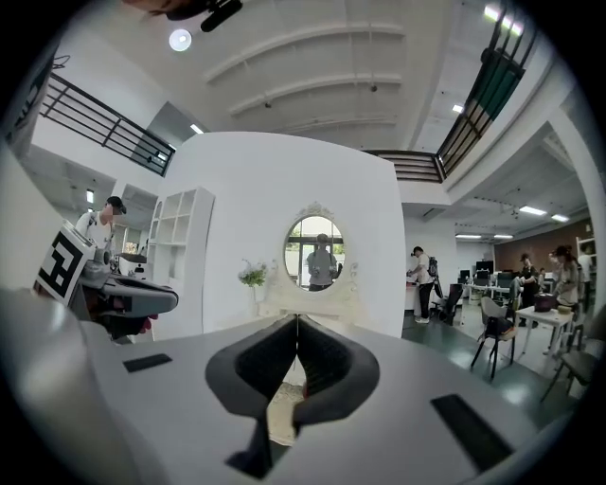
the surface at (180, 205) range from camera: 130.2 cm
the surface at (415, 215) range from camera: 303.9 cm
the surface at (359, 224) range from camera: 96.5 cm
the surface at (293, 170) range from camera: 118.0 cm
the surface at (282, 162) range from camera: 123.4 cm
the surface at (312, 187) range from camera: 109.5 cm
